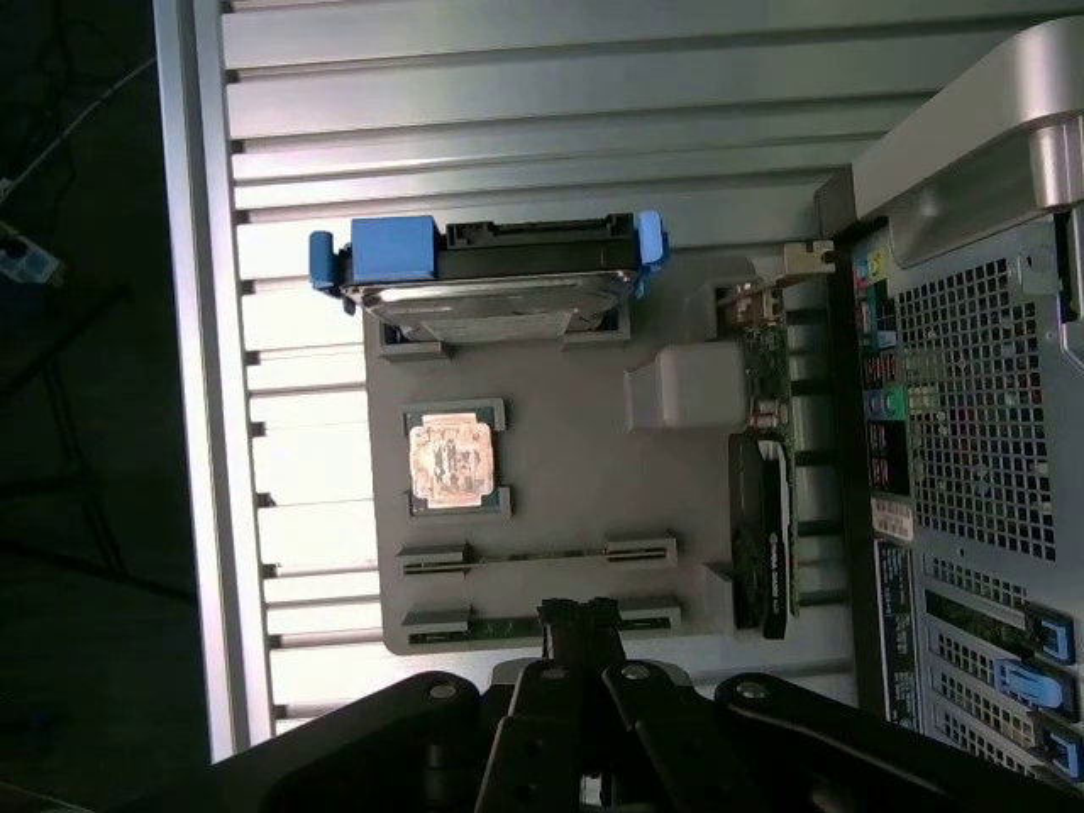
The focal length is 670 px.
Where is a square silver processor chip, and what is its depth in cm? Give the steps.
Pixel: (453, 441)
Endpoints: (451, 414), (451, 507)
Size in the image = 507 - 414 = 93 px
Real size ≈ 4.9 cm
Distance = focal length * real size / size in the image = 670 * 4.9 / 93 = 35.3 cm
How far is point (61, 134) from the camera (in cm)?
118.2
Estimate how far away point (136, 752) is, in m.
1.171
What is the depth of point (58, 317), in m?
1.168
